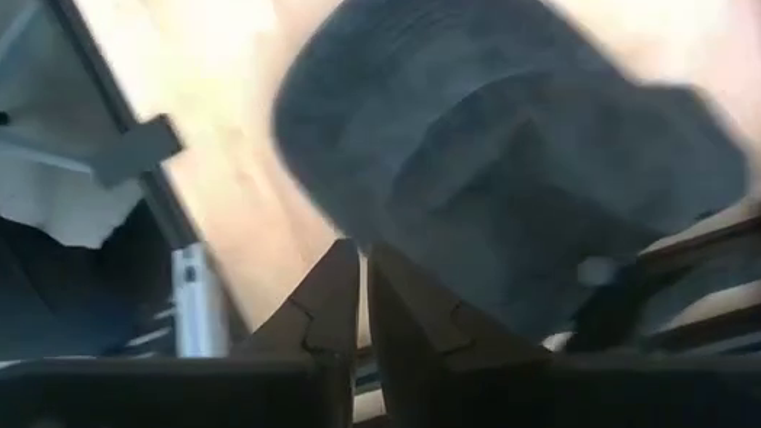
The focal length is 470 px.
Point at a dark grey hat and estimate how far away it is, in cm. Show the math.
Position in the image: (482, 153)
Opposite edges: (314, 35), (648, 243)
Size in pixels = √((648 − 314)² + (243 − 35)²) = 393 px
Physical size ≈ 20.0 cm
Distance = focal length × physical size / size in pixels = 470 × 20.0 / 393 = 23.9 cm
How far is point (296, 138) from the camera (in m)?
0.259
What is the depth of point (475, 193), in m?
0.233
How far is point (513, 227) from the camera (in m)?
0.239
